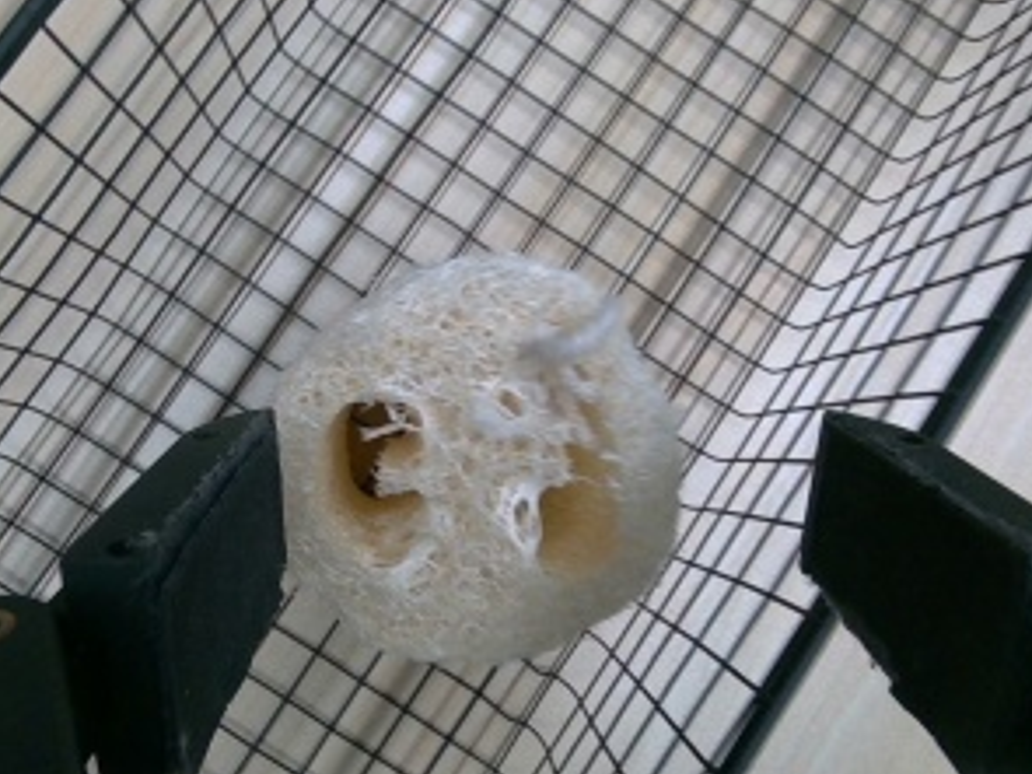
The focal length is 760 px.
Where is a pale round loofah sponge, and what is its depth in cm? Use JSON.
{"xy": [481, 453], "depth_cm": 10.7}
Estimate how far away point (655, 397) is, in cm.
10.4
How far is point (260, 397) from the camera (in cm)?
18.4
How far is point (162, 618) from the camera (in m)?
0.064
